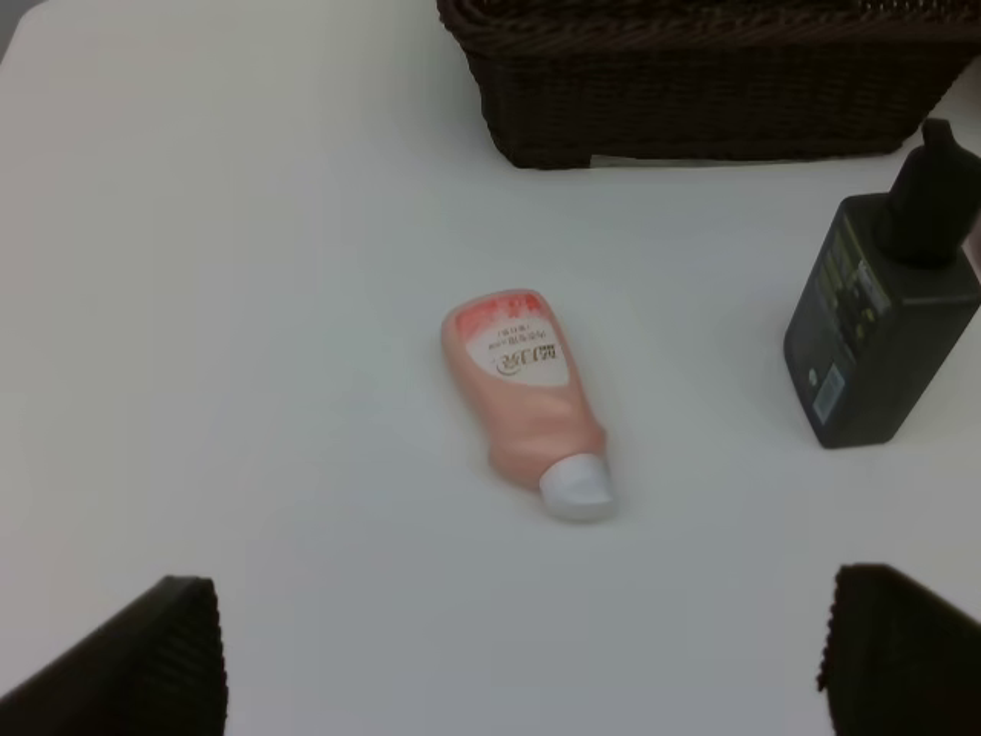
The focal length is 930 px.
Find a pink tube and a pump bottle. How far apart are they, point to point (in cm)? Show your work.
Pink tube: pixel (524, 396), depth: about 40.0 cm
Pump bottle: pixel (882, 330), depth: about 35.3 cm
Difference across the image: about 13.6 cm
Depth difference = 40.0 - 35.3 = 4.7 cm
Straight-line distance = sqrt(difference across the image^2 + depth difference^2) = sqrt(13.6^2 + 4.7^2) = 14.4 cm
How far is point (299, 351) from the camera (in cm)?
44.8
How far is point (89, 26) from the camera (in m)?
0.59
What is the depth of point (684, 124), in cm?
50.1
